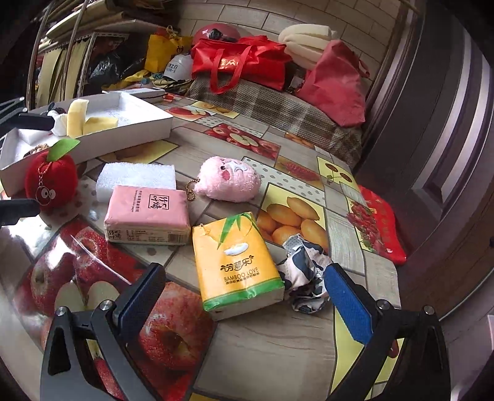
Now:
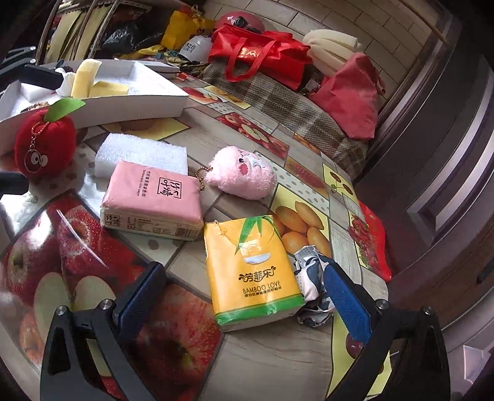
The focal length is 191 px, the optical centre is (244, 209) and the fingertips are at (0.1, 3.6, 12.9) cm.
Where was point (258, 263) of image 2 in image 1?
[238, 254]
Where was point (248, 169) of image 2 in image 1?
[230, 174]
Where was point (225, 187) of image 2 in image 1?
[212, 194]
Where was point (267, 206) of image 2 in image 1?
[258, 205]
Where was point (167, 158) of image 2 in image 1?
[157, 177]
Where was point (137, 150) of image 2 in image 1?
[130, 175]
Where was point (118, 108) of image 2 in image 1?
[109, 140]
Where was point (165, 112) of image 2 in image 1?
[153, 135]
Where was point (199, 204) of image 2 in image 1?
[186, 212]
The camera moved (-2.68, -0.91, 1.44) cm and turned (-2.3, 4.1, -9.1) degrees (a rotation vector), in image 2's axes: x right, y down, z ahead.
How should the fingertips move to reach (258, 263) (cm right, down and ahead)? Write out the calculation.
Same point in image 1: (238, 254)
Lens distortion: small
With the camera's turn undone = (238, 254) rotated by (2.3, -4.1, 9.1) degrees = (218, 244)
Parallax in x = 218 - 258 = -40 px
Pixels from centre = 218 - 244 = -26 px
Depth = (focal length × move right - pixels from centre × move ahead) / parallax = (191 × (-2.68) - (-26) × 1.44) / (-40) = (-511.88 - (-37.44)) / (-40) = -474.44 / (-40) = 11.9 cm
Right of the camera = (x - centre x) × depth / focal length = (258 - 244) × 11.9 / 191 = 0.9 cm
Down from the camera = (y - centre y) × depth / focal length = (263 - 209) × 11.9 / 191 = 3.4 cm
From the fingertips = (right, down, depth) - fingertips = (0.9, 3.4, 11.9) - (0.1, 3.6, 12.9) = (0.8, -0.2, -1.0) cm
Between the fingers? yes
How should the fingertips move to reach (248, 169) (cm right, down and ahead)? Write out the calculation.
Same point in image 1: (230, 174)
Lens distortion: small
With the camera's turn undone = (230, 174) rotated by (2.3, -4.1, 9.1) degrees = (222, 163)
Parallax in x = 222 - 248 = -26 px
Pixels from centre = 222 - 244 = -22 px
Depth = (focal length × move right - pixels from centre × move ahead) / parallax = (191 × (-2.68) - (-22) × 1.44) / (-26) = (-511.88 - (-31.68)) / (-26) = -480.2 / (-26) = 18.5 cm
Right of the camera = (x - centre x) × depth / focal length = (248 - 244) × 18.5 / 191 = 0.4 cm
Down from the camera = (y - centre y) × depth / focal length = (169 - 209) × 18.5 / 191 = -3.9 cm
From the fingertips = (right, down, depth) - fingertips = (0.4, -3.9, 18.5) - (0.1, 3.6, 12.9) = (0.3, -7.5, 5.6) cm
Between the fingers? no
